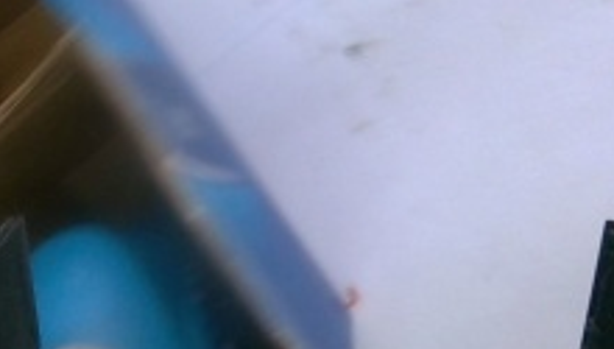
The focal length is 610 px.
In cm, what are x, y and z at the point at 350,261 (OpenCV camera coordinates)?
(2.3, 4.8, 33.9)

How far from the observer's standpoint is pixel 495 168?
33.6 cm

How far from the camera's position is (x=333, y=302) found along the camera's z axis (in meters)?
0.33

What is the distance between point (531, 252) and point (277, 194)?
0.460 feet

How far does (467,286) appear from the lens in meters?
0.34

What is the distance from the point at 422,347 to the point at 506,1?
19.1 centimetres

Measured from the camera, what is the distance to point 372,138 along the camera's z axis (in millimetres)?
336

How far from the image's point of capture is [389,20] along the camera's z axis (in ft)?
1.09

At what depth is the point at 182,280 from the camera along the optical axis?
0.21 m

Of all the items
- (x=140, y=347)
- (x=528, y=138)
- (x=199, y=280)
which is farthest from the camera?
(x=528, y=138)

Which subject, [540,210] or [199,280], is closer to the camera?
[199,280]

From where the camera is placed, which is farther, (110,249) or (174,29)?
(174,29)

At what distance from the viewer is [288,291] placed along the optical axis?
0.22 metres

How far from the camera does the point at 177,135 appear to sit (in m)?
0.21

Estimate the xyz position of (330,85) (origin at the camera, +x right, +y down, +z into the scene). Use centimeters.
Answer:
(1.2, -4.8, 33.6)

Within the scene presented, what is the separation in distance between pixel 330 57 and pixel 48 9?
0.16 m

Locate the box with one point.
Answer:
(213,168)

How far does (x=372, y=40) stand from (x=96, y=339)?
226 mm

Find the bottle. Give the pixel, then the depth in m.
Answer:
[115, 336], 0.170 m
